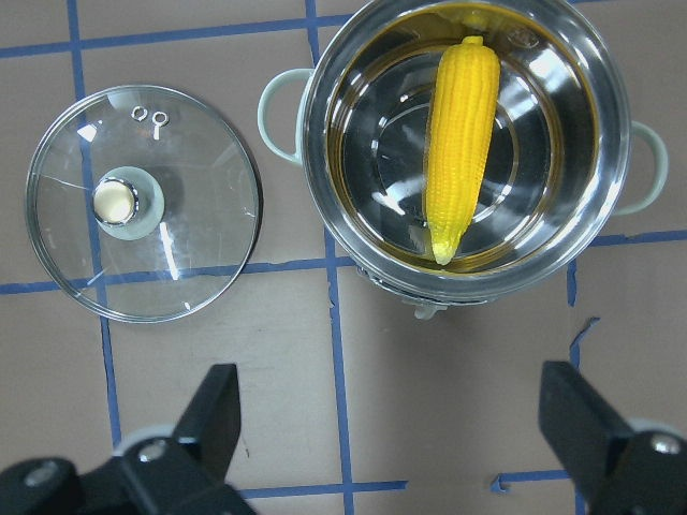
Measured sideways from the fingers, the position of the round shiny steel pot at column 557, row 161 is 16 cm to the right.
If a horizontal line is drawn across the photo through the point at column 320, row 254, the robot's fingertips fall below it.
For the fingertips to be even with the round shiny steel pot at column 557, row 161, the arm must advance 29 cm.
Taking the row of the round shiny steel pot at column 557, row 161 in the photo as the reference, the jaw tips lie below it.
